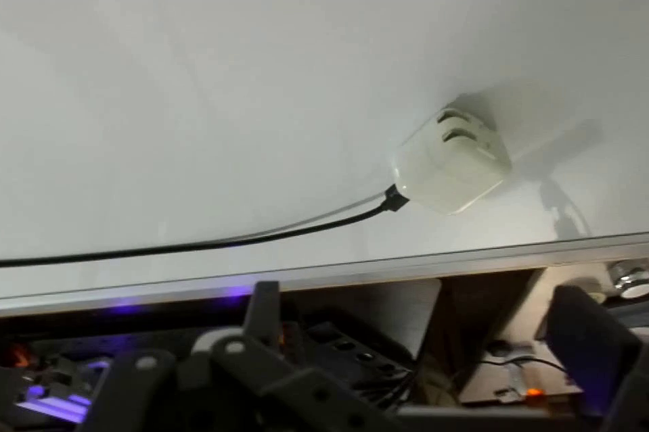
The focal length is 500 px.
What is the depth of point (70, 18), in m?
0.19
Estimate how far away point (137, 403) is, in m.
0.10
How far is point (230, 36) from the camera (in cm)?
20.2
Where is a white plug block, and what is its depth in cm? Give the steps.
Location: (451, 163)
Opposite edges: (410, 200), (489, 129)
Size in pixels = √((489 - 410)² + (200 - 129)²) = 106 px
Real size ≈ 5.2 cm
Distance = focal length · real size / size in pixels = 500 · 5.2 / 106 = 24.5 cm
